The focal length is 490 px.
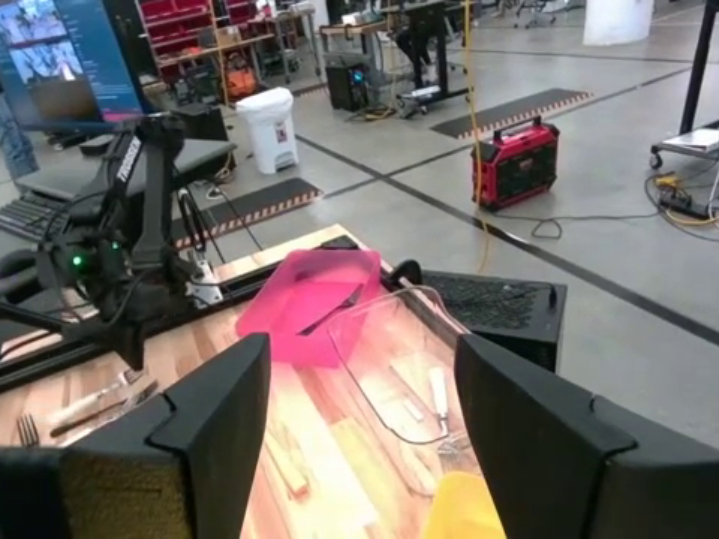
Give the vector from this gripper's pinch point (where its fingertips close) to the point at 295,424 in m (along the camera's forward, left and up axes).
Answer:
(0.552, 0.090, -0.194)

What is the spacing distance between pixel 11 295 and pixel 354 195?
101.45 inches

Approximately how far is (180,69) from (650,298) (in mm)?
5222

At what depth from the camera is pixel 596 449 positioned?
0.063 m

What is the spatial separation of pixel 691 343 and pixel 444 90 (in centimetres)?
361.9

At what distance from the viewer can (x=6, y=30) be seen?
123.1 centimetres

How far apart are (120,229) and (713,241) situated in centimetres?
258.6

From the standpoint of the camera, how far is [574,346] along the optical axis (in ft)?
6.254

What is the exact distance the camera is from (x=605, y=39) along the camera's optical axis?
5761mm

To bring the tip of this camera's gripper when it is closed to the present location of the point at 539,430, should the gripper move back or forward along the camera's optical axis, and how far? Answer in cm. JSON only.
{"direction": "back", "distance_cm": 3.4}

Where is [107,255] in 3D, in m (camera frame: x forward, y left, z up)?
(0.671, 0.365, 0.020)

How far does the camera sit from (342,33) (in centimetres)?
522.4

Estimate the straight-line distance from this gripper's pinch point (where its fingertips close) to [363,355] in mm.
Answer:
664

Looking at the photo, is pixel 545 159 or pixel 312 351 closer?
pixel 312 351

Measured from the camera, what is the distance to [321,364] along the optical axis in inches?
29.72

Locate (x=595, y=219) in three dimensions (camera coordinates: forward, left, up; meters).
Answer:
(2.685, -1.246, 0.266)

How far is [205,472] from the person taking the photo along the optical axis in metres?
0.064

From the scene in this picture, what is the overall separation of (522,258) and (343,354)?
6.276 feet

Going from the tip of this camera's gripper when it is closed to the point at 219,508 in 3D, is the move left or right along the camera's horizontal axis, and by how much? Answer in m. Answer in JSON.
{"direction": "left", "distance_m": 0.022}

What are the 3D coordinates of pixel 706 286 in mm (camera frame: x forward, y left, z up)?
(2100, -1417, -72)

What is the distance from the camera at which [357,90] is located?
505.2cm

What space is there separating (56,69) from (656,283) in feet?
7.686

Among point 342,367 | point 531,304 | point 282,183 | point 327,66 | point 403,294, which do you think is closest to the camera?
point 342,367

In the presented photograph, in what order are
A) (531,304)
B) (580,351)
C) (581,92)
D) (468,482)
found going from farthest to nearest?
(581,92) → (580,351) → (531,304) → (468,482)

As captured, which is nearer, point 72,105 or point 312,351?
point 312,351

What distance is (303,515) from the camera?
546mm

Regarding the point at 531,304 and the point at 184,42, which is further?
the point at 184,42
